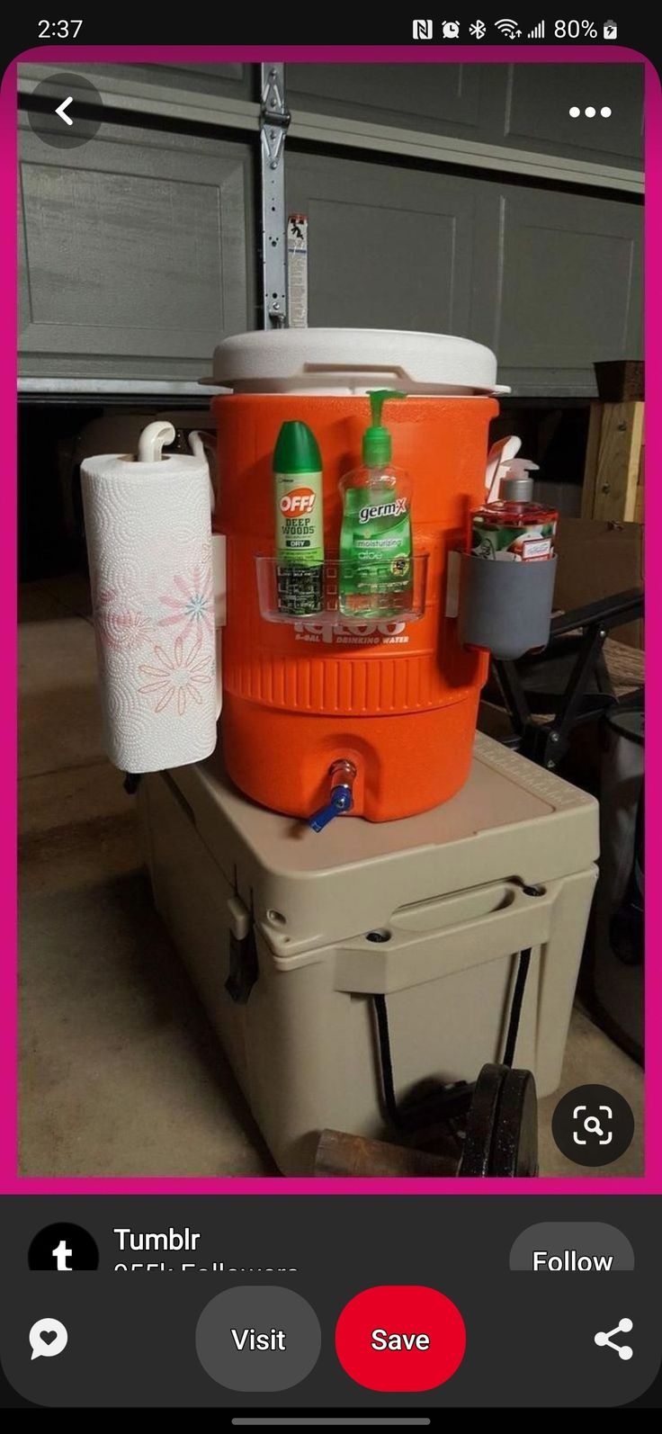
How far should the jaws open to grab the white paper towel roll? -> Around 4.4 inches, I'd say.
Estimate which is larger: the white cooler lid at (354, 363) or the orange water cooler at (334, 656). -> the orange water cooler
For a 5 inches opening, is the green pump dispenser at (376, 526) narrow enough? -> Yes.
